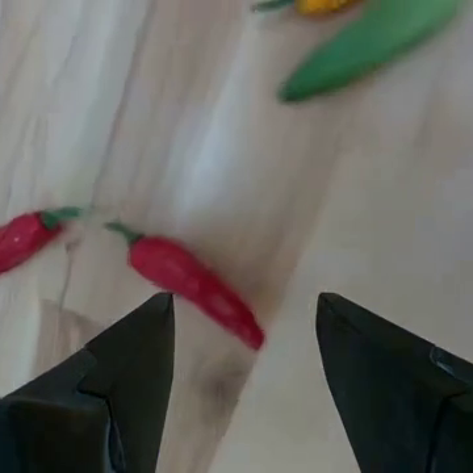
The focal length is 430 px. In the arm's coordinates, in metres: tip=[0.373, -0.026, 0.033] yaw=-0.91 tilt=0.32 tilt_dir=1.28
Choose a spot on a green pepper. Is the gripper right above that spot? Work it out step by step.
Green pepper: pixel (400, 21)
Where the gripper would land: (257, 287)
Offset right in the image ≈ 0.041 m
Offset up in the image ≈ 0.079 m
Image right, in the arm's axes = (cos(yaw), sin(yaw)) = (cos(-0.91), sin(-0.91)) = (0.614, -0.790)
Image up, in the arm's axes = (-sin(yaw), cos(yaw)) = (0.790, 0.614)
Move = offset right * image right + offset up * image up = 0.041 * (0.614, -0.790) + 0.079 * (0.790, 0.614) = (0.088, 0.016) m
Goal = tip + move = (0.373, -0.026) + (0.088, 0.016) = (0.461, -0.010) m
Distance to move = sqrt(0.088^2 + 0.016^2) = 0.089 m
Lined up (within 0.02 m)? 0.089 >= 0.02, so no
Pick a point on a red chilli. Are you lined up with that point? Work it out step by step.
Red chilli: pixel (163, 262)
Where the gripper would land: (257, 287)
Offset right in the image ≈ -0.030 m
Offset up in the image ≈ 0.009 m
Image right, in the arm's axes = (cos(yaw), sin(yaw)) = (cos(-0.91), sin(-0.91)) = (0.614, -0.790)
Image up, in the arm's axes = (-sin(yaw), cos(yaw)) = (0.790, 0.614)
Move = offset right * image right + offset up * image up = -0.030 * (0.614, -0.790) + 0.009 * (0.790, 0.614) = (-0.011, 0.029) m
Goal = tip + move = (0.373, -0.026) + (-0.011, 0.029) = (0.362, 0.003) m
Distance to move = sqrt((-0.011)^2 + 0.029^2) = 0.031 m
Lined up (within 0.02 m)? 0.031 >= 0.02, so no
